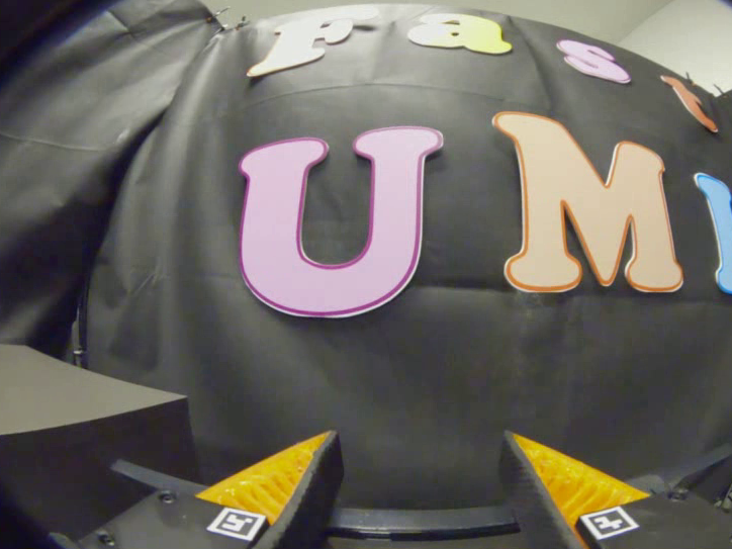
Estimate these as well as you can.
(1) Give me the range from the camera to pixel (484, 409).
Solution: Estimated at 31.5 cm.
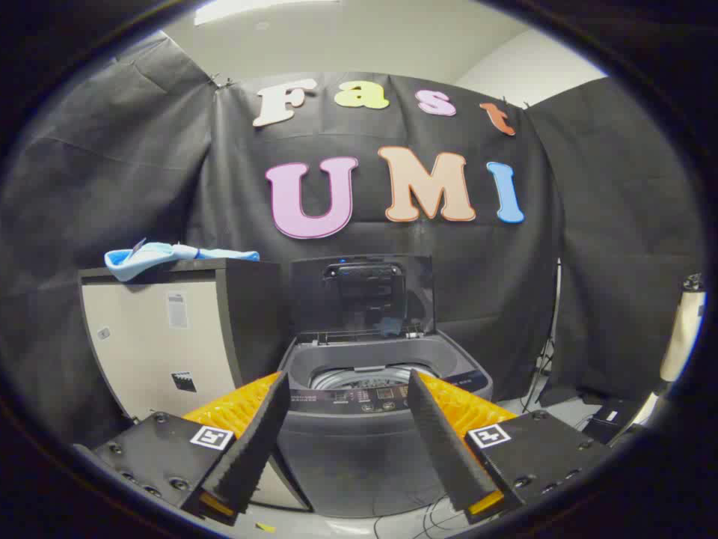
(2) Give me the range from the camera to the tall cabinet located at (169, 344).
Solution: Estimated at 27.3 cm.
